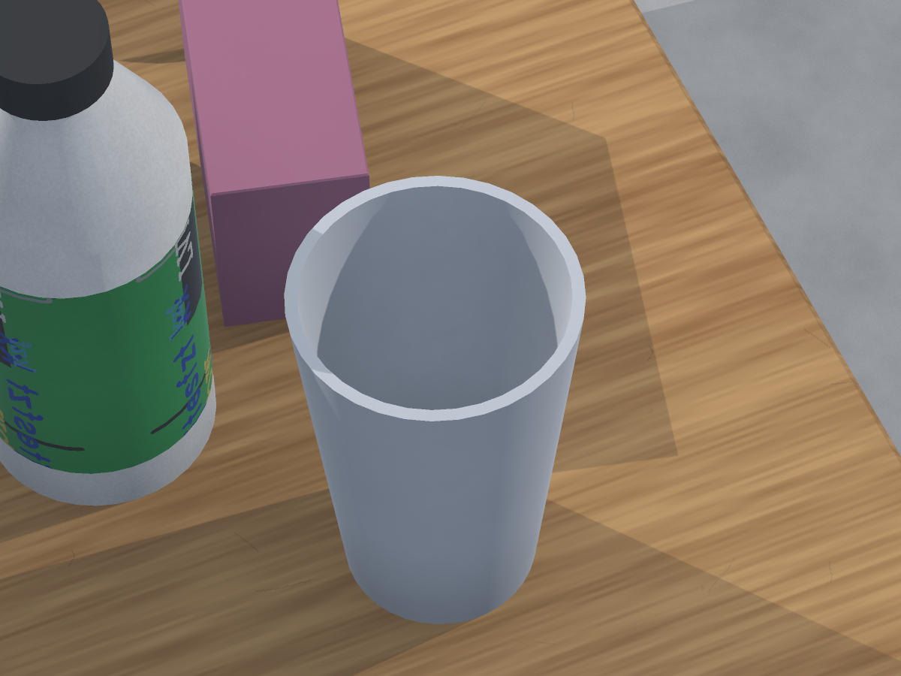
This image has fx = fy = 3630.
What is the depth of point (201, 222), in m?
0.96
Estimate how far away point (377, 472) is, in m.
0.83
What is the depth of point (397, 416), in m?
0.80
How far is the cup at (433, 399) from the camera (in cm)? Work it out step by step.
True size ≈ 6.4 cm
Opposite edges: (313, 429), (574, 364)
Apparent size = √((574 − 313)² + (429 − 364)²) = 269 px
Distance from the camera = focal length × true size ÷ apparent size = 3630 × 6.4 ÷ 269 = 86.4 cm
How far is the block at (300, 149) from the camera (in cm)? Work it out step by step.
True size ≈ 4.1 cm
Opposite edges: (200, 164), (362, 140)
Apparent size = √((362 − 200)² + (164 − 140)²) = 164 px
Distance from the camera = focal length × true size ÷ apparent size = 3630 × 4.1 ÷ 164 = 90.7 cm
